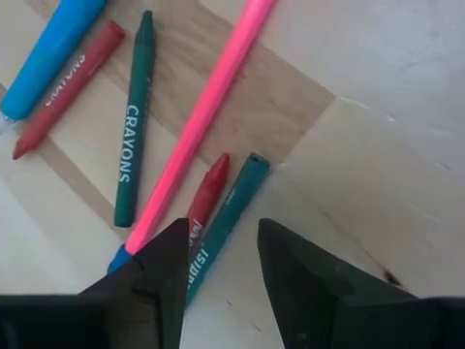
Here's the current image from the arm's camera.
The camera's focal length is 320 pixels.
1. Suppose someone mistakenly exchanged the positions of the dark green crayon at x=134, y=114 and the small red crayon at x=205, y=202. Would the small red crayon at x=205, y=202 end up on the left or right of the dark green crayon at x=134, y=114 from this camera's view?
Left.
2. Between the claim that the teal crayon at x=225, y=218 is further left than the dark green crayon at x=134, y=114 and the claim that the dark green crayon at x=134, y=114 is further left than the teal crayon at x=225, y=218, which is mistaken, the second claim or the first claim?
The first claim.
